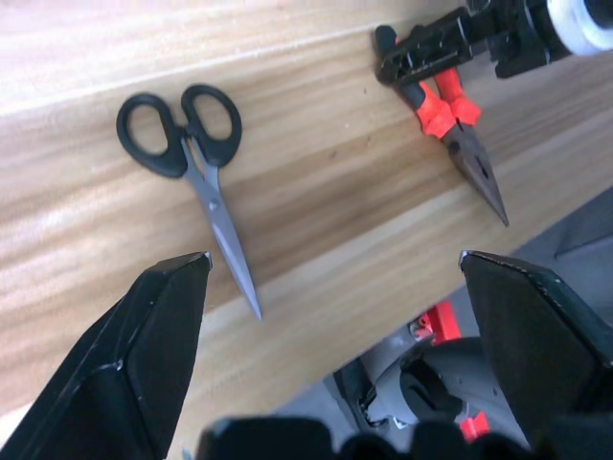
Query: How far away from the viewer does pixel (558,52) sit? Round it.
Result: 18 cm.
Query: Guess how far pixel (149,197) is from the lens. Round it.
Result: 19 cm.
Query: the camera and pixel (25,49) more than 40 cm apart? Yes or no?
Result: No.
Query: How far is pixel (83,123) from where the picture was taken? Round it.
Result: 19 cm.
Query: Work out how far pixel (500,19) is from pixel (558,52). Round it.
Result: 4 cm.
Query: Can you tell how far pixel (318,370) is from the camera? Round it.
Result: 19 cm.
